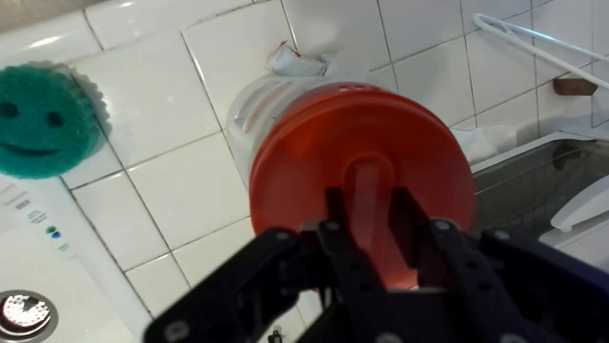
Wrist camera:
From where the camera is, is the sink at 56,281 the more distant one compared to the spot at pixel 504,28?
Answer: yes
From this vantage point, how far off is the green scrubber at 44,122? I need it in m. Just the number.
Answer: 0.306
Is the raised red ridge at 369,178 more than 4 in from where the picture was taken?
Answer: yes
